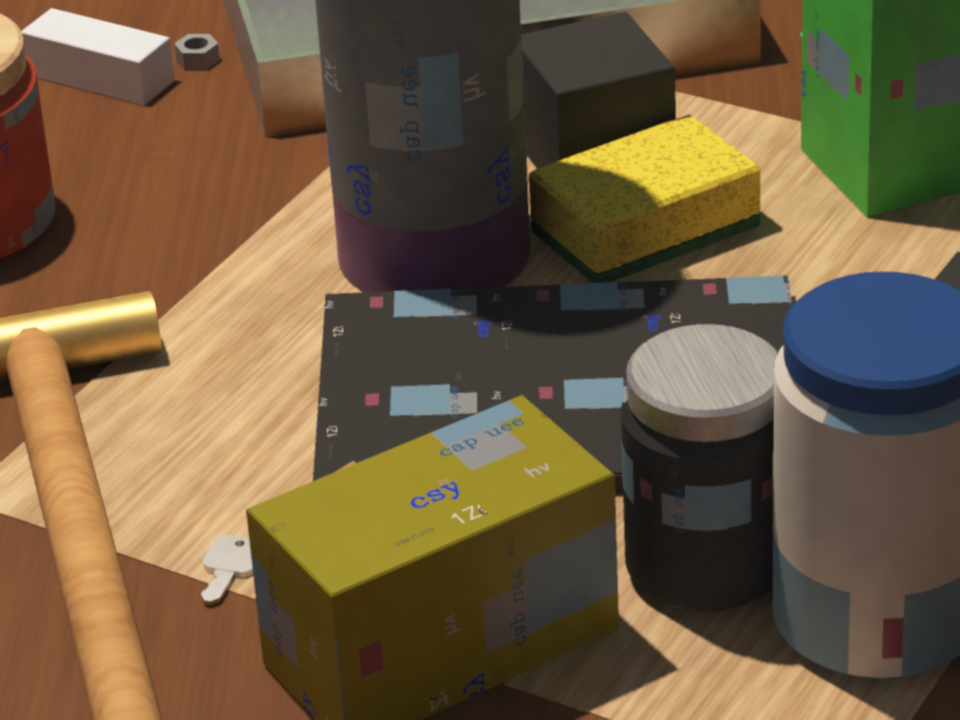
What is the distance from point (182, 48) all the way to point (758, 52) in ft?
0.94

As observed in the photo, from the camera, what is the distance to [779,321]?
4.557 ft

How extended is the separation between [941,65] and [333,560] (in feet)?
1.42

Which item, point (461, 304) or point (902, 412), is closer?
point (902, 412)

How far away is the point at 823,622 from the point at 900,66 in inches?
13.11

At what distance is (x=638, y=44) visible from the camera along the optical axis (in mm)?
1494

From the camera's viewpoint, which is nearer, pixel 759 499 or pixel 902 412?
pixel 902 412

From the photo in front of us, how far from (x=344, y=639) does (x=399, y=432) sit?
0.625 feet

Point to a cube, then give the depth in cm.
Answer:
(592, 86), 146.6 cm

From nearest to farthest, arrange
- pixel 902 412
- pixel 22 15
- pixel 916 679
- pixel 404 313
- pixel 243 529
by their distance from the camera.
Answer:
pixel 902 412, pixel 916 679, pixel 243 529, pixel 404 313, pixel 22 15

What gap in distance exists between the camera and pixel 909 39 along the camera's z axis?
1425 mm

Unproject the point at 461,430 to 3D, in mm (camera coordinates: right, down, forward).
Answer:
(-7, 27, 1223)

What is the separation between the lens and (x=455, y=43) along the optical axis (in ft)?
4.45

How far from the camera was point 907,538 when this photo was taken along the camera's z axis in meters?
1.16

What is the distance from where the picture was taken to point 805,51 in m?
1.49

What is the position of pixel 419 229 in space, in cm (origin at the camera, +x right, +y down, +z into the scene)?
(-2.6, -5.7, 140.5)

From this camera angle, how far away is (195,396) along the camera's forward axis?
1.38 metres

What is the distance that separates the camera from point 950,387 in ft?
3.73

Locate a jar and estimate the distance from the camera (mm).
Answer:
[700,467], 1200 mm
